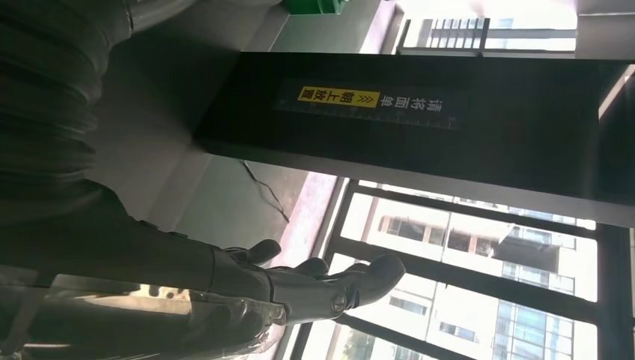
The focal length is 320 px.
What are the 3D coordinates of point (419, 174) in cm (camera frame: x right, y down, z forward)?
(8.4, -0.8, 26.4)

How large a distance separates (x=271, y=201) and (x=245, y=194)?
3.08 inches

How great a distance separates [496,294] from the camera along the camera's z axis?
5.557 feet

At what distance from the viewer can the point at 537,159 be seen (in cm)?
23.8

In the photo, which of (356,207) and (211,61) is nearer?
(211,61)

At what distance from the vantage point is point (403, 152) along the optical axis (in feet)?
0.90

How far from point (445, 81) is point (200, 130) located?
0.26 metres

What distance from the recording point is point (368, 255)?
198.6 centimetres

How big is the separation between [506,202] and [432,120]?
0.09 meters

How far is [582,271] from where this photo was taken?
1.61 meters

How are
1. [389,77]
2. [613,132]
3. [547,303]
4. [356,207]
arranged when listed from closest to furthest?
[613,132] < [389,77] < [547,303] < [356,207]

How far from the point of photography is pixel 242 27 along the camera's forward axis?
40.0 centimetres

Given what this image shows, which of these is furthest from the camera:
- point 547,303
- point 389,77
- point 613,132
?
point 547,303

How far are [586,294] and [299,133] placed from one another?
6.361 ft

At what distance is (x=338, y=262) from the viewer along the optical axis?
2030 mm

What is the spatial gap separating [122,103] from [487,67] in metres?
0.33

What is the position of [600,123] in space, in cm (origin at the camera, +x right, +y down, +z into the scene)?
(20.9, -4.5, 23.5)

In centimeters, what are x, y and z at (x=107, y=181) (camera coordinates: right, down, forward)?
(-18.5, -0.2, 28.2)

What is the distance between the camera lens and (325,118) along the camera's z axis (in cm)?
31.5

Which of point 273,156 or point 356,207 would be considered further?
point 356,207

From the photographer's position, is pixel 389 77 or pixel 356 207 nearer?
pixel 389 77

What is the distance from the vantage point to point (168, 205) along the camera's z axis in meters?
0.35

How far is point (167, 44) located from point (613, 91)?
381 mm
